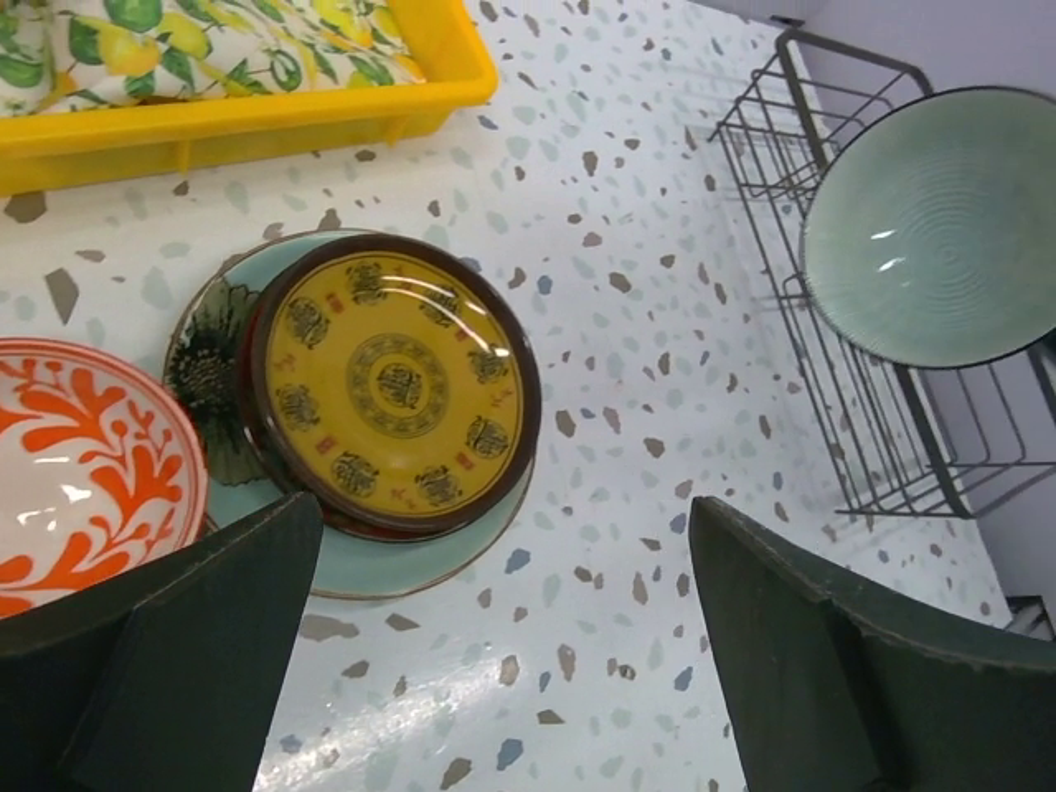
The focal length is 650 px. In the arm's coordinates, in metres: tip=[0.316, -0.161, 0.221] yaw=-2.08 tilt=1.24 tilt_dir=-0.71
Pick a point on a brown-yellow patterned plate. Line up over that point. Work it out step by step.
Brown-yellow patterned plate: at (396, 386)
Where the gripper would land: (304, 574)
Offset right in the picture ≈ 0.026 m
Offset up in the picture ≈ 0.089 m
Picture right, in the arm's axes = (cos(yaw), sin(yaw)) = (cos(-2.08), sin(-2.08)) = (-0.487, -0.873)
Picture up, in the arm's axes = (-sin(yaw), cos(yaw)) = (0.873, -0.487)
Move = offset right × picture right + offset up × picture up = 0.026 × (-0.487, -0.873) + 0.089 × (0.873, -0.487) = (0.065, -0.066) m
Goal = tip + move = (0.316, -0.161) + (0.065, -0.066) = (0.381, -0.227) m
Distance to move = √(0.065² + (-0.066)²) = 0.093 m
Lined up already (within 0.02 m)? 0.093 ≥ 0.02, so no
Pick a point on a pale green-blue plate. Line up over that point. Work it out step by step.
Pale green-blue plate: at (373, 568)
Where the gripper would land: (304, 574)
Offset right in the picture ≈ 0.029 m
Offset up in the picture ≈ 0.002 m
Picture right, in the arm's axes = (cos(yaw), sin(yaw)) = (cos(-2.08), sin(-2.08)) = (-0.487, -0.873)
Picture up, in the arm's axes = (-sin(yaw), cos(yaw)) = (0.873, -0.487)
Move = offset right × picture right + offset up × picture up = 0.029 × (-0.487, -0.873) + 0.002 × (0.873, -0.487) = (-0.012, -0.026) m
Goal = tip + move = (0.316, -0.161) + (-0.012, -0.026) = (0.304, -0.187) m
Distance to move = √((-0.012)² + (-0.026)²) = 0.029 m
Lined up already (within 0.02 m)? 0.029 ≥ 0.02, so no
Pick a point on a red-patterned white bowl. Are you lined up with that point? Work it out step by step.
Red-patterned white bowl: at (83, 472)
Where the gripper would land: (304, 574)
Offset right in the picture ≈ -0.097 m
Offset up in the picture ≈ 0.035 m
Picture right, in the arm's axes = (cos(yaw), sin(yaw)) = (cos(-2.08), sin(-2.08)) = (-0.487, -0.873)
Picture up, in the arm's axes = (-sin(yaw), cos(yaw)) = (0.873, -0.487)
Move = offset right × picture right + offset up × picture up = -0.097 × (-0.487, -0.873) + 0.035 × (0.873, -0.487) = (0.078, 0.068) m
Goal = tip + move = (0.316, -0.161) + (0.078, 0.068) = (0.394, -0.093) m
Distance to move = √(0.078² + 0.068²) = 0.103 m
Lined up (within 0.02 m)? 0.103 ≥ 0.02, so no
